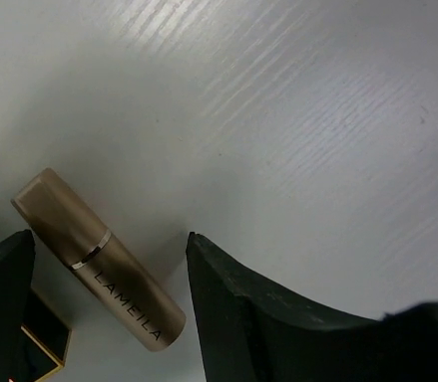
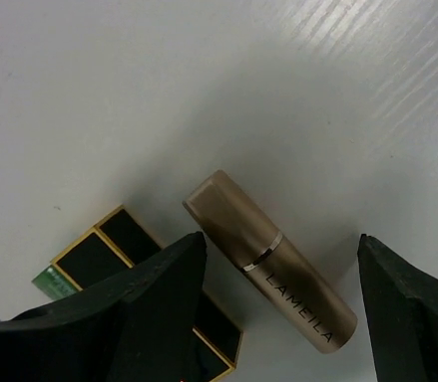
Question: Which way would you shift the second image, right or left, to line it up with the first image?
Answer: left

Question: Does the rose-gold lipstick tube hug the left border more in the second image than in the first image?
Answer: no

